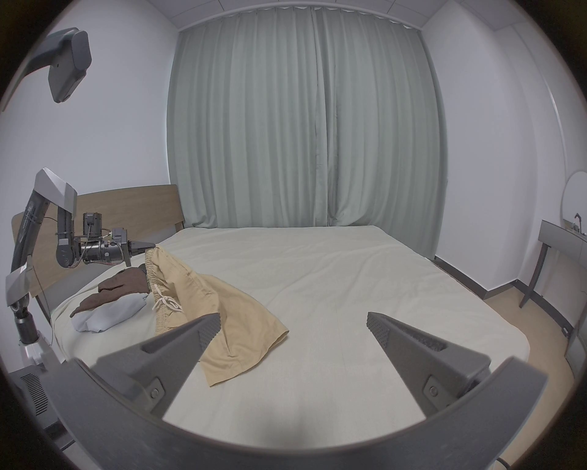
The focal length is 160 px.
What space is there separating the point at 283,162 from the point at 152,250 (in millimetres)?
1212

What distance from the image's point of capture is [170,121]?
111.4 cm

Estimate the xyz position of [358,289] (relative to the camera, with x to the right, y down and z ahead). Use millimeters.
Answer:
(247, 204, 552)

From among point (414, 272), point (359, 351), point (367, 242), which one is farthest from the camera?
point (367, 242)

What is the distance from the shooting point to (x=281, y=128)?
1.216m

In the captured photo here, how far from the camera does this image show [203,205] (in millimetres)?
1431

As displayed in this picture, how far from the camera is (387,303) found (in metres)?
0.460

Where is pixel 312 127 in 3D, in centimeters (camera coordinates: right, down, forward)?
(16.6, -92.9, 120.4)

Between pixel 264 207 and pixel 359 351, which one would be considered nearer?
pixel 359 351

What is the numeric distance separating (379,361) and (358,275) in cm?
39.3

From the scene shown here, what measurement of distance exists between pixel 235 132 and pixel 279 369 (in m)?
1.605

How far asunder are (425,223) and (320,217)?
3.636 ft

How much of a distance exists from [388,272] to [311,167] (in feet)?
3.441

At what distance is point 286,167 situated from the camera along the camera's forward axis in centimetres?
132.3

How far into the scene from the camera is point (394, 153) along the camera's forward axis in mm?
1183

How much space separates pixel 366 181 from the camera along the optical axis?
1.282 metres

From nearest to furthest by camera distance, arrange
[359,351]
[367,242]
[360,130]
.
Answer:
[359,351], [367,242], [360,130]

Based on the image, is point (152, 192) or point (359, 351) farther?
point (152, 192)

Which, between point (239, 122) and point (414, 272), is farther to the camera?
point (239, 122)

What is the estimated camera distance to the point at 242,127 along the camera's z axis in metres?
1.222

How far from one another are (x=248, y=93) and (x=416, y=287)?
1846 mm

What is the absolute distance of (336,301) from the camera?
49.9 centimetres

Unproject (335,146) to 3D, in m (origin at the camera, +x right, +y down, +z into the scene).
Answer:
(0.371, -0.769, 1.242)
